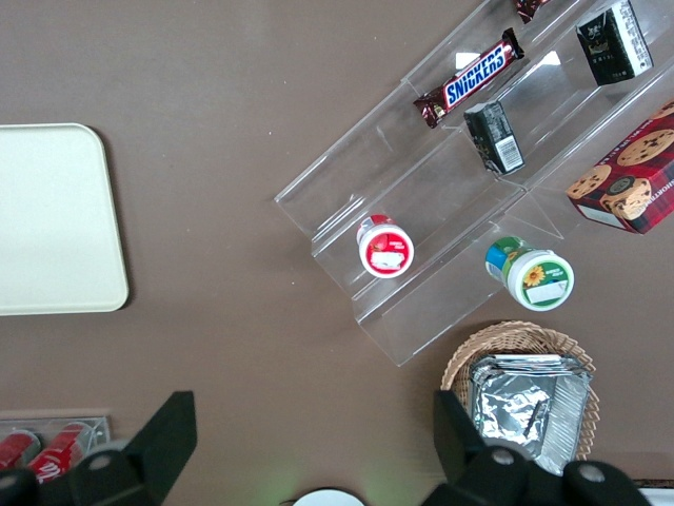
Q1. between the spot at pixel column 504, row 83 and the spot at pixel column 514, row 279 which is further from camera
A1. The spot at pixel column 504, row 83

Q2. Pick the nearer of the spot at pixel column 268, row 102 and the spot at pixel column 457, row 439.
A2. The spot at pixel column 457, row 439

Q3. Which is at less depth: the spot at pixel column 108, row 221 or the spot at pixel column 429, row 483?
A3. The spot at pixel column 108, row 221

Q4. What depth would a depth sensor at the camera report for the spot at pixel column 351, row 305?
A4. About 59.8 centimeters

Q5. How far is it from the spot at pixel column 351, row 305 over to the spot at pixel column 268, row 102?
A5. About 29.3 centimeters

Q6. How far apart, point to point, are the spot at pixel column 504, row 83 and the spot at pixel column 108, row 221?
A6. About 53.8 centimeters

